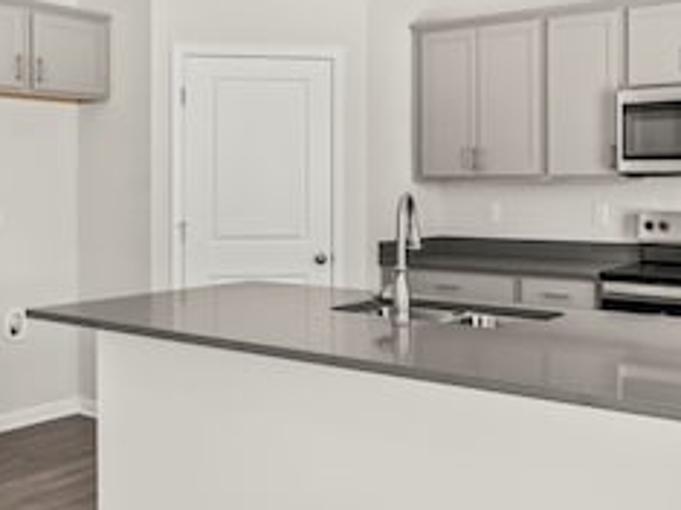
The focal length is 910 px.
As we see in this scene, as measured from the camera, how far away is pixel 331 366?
2.41 metres

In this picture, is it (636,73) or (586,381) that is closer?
(586,381)

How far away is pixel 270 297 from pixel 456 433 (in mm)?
1161

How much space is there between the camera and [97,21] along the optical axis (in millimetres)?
5020

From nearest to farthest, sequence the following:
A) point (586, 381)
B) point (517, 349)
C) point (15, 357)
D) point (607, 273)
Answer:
point (586, 381) < point (517, 349) < point (607, 273) < point (15, 357)

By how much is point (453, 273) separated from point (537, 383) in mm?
2883

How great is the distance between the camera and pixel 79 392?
541cm

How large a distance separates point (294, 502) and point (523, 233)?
2809 millimetres

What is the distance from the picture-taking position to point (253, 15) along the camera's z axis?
4.85m

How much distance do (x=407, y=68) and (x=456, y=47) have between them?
346 millimetres

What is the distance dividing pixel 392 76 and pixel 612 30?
130 cm

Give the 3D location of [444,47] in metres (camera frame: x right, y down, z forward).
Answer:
(0.60, -1.18, 5.07)

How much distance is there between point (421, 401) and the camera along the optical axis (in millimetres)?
2446

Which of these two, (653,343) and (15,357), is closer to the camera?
(653,343)

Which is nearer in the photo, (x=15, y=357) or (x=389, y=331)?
(x=389, y=331)

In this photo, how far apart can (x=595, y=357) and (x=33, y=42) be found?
3.66 m

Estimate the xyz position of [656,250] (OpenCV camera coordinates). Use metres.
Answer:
(1.66, -0.02, 4.59)

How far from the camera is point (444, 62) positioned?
5073 millimetres

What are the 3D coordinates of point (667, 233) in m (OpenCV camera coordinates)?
(1.69, -0.11, 4.52)

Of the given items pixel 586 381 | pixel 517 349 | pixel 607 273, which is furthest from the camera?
pixel 607 273

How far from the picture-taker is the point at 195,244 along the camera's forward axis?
489 centimetres

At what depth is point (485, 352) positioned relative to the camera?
7.43ft

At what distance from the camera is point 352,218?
4.95 m
